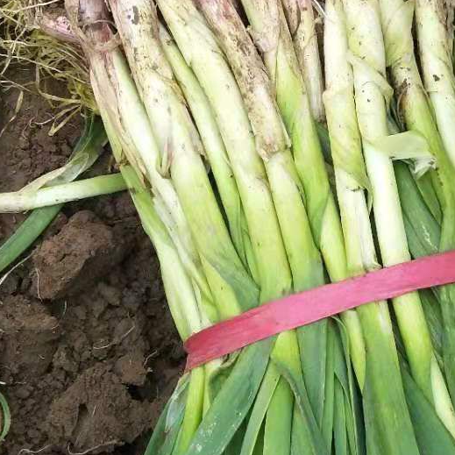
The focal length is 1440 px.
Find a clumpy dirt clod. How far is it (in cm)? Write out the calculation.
Pixel: (76, 255)
Endpoints: (36, 287), (121, 230)
Size in the image = √((121 - 36)² + (287 - 230)²) = 102 px
Physical size ≈ 6.5 cm
Distance = focal length · physical size / size in the image = 1440 · 6.5 / 102 = 91.8 cm
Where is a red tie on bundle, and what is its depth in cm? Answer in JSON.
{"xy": [415, 281], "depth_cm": 77.9}
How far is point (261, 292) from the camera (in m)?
0.797
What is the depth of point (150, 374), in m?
0.922
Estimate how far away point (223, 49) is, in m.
0.858
